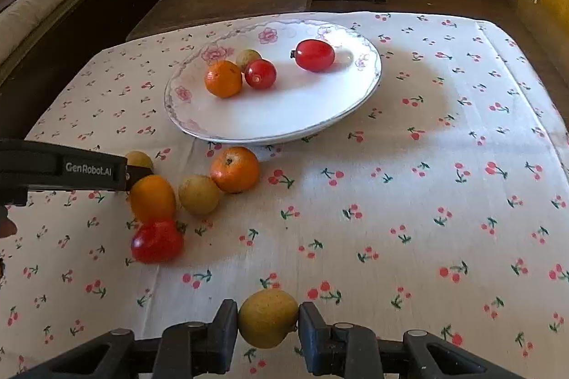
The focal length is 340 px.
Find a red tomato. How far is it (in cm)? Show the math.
Pixel: (157, 240)
Edge pixels: (153, 223), (160, 263)
Apparent size = sqrt((160 - 153)^2 + (263 - 223)^2) = 41 px
True size ≈ 2.7 cm
Distance = focal length * true size / apparent size = 340 * 2.7 / 41 = 22.4 cm
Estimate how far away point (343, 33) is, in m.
0.278
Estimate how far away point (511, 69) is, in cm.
25.4
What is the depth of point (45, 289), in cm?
23.3
